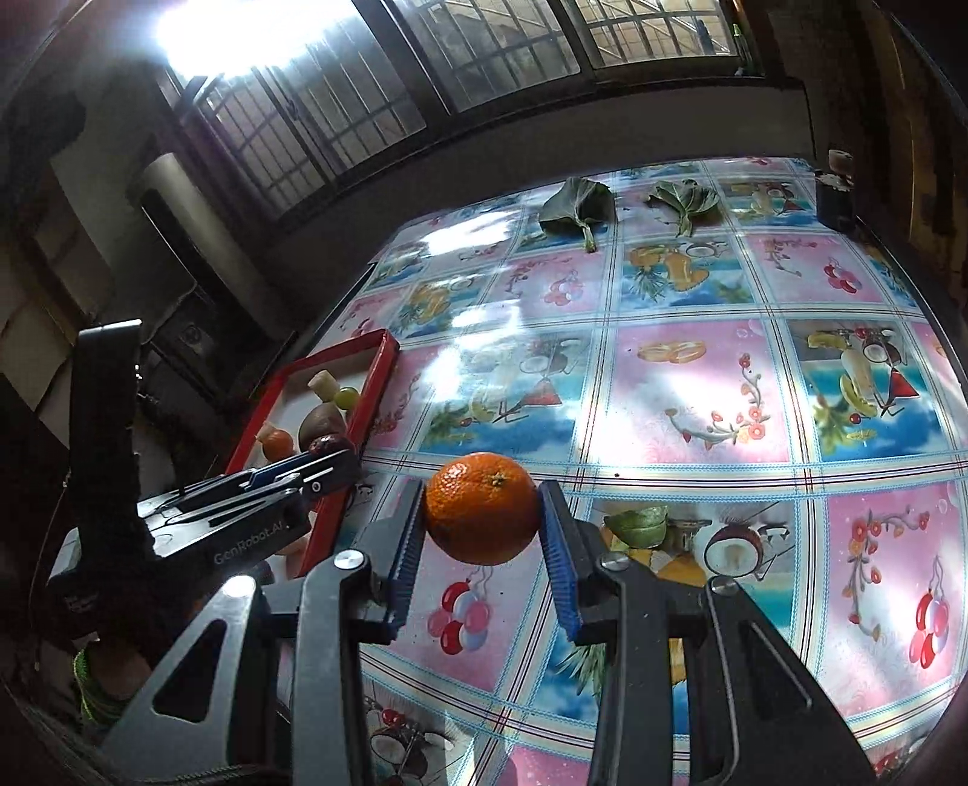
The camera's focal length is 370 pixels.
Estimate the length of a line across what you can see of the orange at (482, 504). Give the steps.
Physical span: about 3.7 cm
Edges: (482, 452), (482, 565)
Apparent span = 565 - 452 = 113 px
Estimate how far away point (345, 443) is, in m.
0.204
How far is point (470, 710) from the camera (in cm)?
14.5
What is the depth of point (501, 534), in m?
0.108
